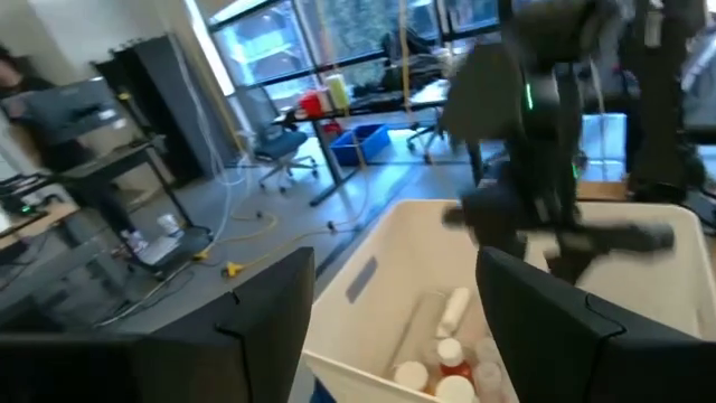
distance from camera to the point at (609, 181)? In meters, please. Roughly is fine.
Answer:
~0.81 meters
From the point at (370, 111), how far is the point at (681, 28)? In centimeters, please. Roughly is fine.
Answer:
~187 centimeters
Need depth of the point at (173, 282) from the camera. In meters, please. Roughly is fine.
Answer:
~2.71 meters
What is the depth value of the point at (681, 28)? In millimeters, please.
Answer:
~434 millimeters
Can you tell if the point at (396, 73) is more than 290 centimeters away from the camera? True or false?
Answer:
false
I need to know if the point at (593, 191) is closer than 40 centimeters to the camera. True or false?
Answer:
false
